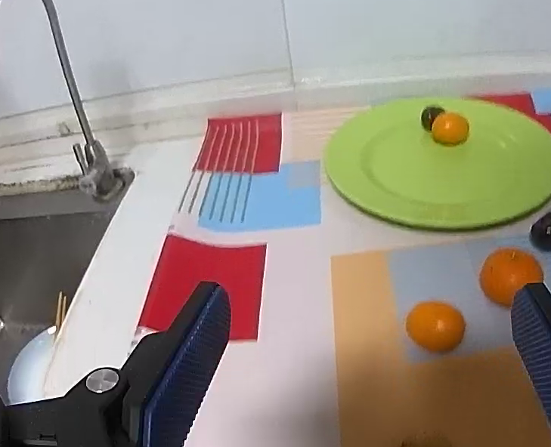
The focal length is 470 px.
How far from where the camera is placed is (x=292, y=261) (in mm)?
348

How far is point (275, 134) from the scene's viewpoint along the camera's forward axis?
49.3 centimetres

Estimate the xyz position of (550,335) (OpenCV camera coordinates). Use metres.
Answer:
(0.055, 0.025, 0.082)

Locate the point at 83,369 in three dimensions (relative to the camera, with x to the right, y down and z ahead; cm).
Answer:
(-13.6, 10.2, 29.3)

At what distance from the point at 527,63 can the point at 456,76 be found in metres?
0.092

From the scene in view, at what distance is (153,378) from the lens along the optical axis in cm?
8.1

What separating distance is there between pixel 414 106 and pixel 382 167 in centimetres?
10.7

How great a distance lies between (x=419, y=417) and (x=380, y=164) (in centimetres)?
25.0

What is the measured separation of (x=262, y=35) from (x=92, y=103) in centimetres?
23.5

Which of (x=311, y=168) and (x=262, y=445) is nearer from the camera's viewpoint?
(x=262, y=445)

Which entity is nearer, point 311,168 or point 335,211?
point 335,211

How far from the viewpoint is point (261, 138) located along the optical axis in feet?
1.617

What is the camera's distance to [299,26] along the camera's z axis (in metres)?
0.466

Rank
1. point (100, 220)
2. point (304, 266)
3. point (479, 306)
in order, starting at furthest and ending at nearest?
point (100, 220)
point (304, 266)
point (479, 306)

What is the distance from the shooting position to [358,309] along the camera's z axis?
299 millimetres

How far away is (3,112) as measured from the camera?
0.561m

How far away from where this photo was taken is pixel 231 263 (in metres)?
0.357

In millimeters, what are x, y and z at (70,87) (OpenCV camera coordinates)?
(-214, -129, 428)

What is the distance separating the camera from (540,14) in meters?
0.422

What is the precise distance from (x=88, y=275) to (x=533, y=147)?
1.365ft

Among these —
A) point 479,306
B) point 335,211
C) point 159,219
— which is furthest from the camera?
point 159,219

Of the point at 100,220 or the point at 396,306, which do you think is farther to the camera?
the point at 100,220

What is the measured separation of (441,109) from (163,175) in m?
0.297
